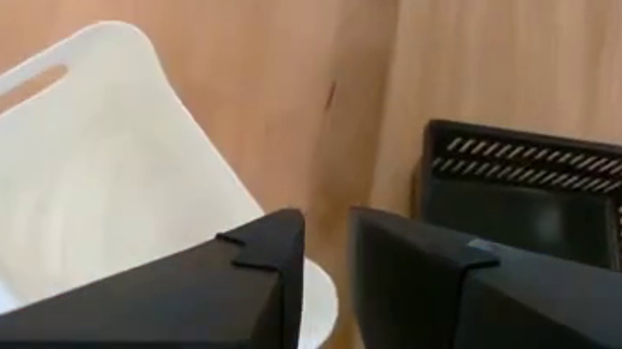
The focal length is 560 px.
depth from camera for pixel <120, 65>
30.1 cm
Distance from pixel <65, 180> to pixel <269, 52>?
16.1 cm
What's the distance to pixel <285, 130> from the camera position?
37.4 cm
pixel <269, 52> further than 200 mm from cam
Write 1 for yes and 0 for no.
1
